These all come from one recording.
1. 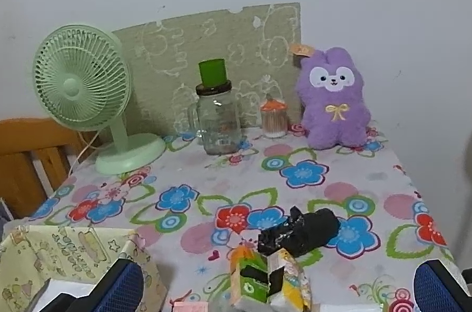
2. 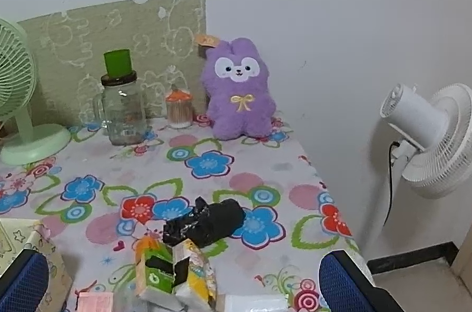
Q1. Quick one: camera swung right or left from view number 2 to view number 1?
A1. left

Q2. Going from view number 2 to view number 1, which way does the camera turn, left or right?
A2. left

